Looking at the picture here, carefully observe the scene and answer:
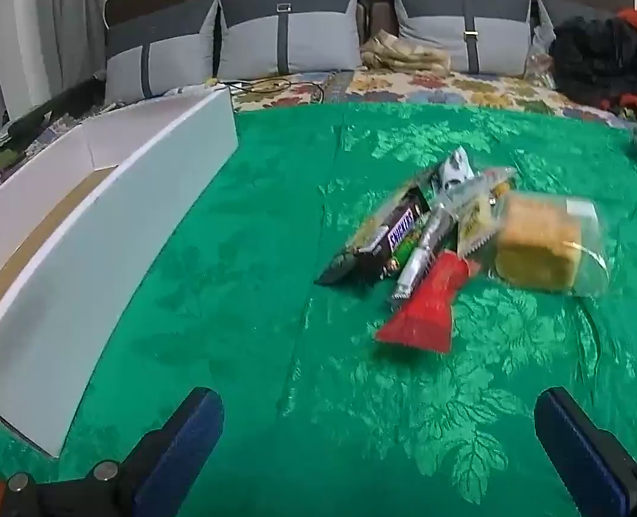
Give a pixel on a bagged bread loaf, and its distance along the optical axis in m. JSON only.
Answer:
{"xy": [543, 247], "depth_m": 0.235}

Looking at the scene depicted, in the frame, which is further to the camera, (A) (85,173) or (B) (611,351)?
(A) (85,173)

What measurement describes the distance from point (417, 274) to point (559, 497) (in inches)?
6.96

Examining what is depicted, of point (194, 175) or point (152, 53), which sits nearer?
point (194, 175)

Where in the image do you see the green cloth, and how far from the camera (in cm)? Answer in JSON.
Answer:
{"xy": [310, 472], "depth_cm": 17.8}

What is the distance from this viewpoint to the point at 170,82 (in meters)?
1.303

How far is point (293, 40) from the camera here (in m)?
1.191

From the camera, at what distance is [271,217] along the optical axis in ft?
1.239

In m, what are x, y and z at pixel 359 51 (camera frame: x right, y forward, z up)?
(0.127, 1.228, 0.780)

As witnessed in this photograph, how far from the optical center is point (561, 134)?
1.692ft

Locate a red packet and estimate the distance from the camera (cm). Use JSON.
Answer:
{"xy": [422, 312], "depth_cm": 20.4}

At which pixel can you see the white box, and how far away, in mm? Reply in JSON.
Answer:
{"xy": [72, 254], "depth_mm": 232}

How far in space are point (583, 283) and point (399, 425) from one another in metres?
0.184

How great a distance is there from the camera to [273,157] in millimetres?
498

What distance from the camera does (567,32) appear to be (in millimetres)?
899

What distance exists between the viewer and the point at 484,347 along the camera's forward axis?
0.224m

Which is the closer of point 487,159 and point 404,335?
point 404,335

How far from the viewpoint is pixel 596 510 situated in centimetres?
4.9

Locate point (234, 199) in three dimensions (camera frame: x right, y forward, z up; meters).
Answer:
(-0.099, 0.418, 0.068)

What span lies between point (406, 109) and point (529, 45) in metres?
0.973

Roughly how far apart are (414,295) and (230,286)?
0.157m
